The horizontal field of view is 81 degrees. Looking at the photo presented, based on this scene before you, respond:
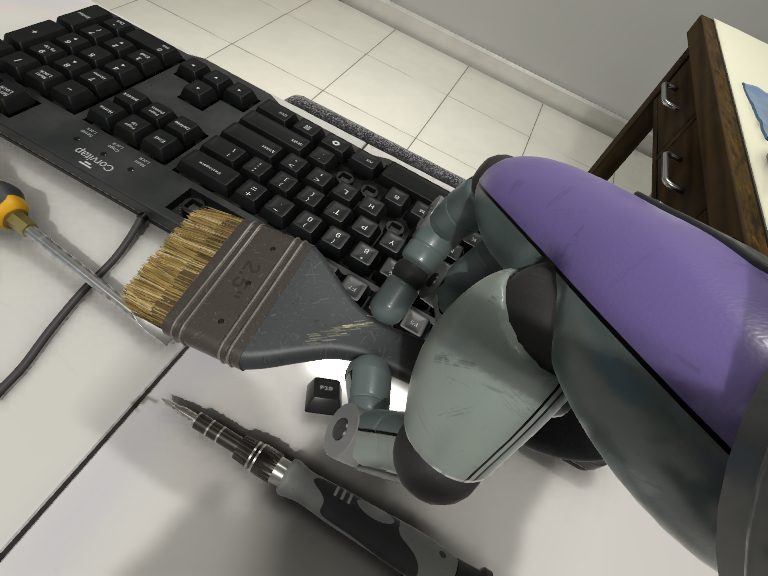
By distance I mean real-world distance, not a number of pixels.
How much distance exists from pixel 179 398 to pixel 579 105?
2329 millimetres

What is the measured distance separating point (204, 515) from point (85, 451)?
0.185 ft

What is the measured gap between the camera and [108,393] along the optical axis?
0.200m

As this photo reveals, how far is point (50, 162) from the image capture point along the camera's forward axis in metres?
0.258

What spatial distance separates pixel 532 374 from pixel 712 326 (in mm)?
30

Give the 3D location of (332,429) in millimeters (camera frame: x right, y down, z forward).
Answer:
(-16, 43, 137)

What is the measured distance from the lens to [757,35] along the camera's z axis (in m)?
1.697

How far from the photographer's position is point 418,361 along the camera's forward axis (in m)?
0.098

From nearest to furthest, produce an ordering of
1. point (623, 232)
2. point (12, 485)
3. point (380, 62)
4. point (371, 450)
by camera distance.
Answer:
point (623, 232) < point (371, 450) < point (12, 485) < point (380, 62)

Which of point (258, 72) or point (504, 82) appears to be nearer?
point (258, 72)

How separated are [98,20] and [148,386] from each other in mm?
277

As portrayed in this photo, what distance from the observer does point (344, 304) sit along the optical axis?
169 millimetres

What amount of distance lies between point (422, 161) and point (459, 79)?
1827 mm

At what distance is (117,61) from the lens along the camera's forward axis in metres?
0.295

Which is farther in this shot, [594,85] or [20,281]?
[594,85]

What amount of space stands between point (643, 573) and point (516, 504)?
70 mm

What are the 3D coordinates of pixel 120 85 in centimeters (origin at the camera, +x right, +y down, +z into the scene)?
(-17.3, -13.3, 29.2)

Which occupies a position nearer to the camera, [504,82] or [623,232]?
[623,232]

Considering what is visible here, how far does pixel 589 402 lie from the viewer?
0.066 m

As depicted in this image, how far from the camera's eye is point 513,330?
0.081 m

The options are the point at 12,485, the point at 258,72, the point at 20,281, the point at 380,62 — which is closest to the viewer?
the point at 12,485

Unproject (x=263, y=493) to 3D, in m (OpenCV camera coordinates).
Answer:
(-0.052, 0.089, 0.194)

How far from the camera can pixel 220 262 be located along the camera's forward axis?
6.86 inches
